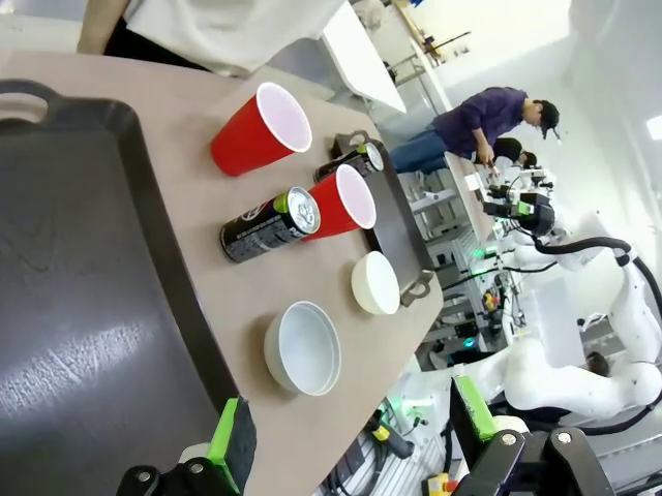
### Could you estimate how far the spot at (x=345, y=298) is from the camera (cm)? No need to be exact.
63 centimetres.

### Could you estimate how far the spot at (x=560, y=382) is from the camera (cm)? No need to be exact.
80 centimetres.

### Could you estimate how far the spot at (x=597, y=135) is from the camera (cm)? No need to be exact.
401 centimetres.

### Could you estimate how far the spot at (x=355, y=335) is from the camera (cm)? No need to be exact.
63 centimetres.

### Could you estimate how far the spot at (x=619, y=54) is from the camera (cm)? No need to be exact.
283 centimetres.

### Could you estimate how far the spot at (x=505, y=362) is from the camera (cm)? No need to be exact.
94 centimetres.

